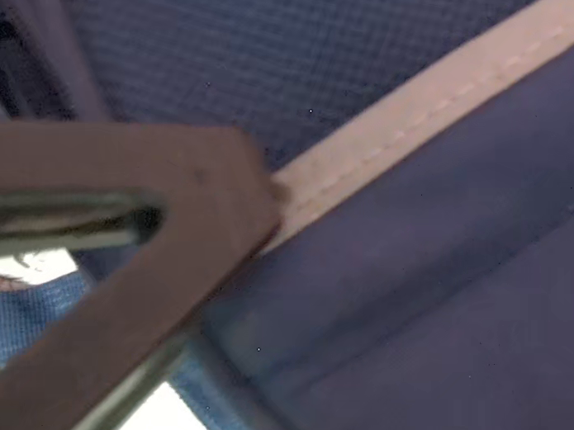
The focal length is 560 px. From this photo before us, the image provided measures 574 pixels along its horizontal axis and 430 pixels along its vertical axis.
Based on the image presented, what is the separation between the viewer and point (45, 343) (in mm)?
71

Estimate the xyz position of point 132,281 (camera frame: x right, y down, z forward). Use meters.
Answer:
(-0.016, 0.007, 0.074)

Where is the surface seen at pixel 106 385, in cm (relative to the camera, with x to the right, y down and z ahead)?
(-1.8, 1.6, 7.1)

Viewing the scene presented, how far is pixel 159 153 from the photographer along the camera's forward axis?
8.0cm

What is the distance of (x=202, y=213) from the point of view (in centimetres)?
7.9

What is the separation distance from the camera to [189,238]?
0.254ft

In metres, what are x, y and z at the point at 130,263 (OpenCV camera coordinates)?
(-0.017, 0.005, 0.075)

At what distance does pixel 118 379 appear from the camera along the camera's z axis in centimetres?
7.1

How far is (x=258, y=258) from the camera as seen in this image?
3.33 inches

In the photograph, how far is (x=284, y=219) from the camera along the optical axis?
8.4 centimetres

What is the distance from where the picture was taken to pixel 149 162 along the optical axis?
0.079 metres

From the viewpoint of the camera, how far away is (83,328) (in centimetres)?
7.2
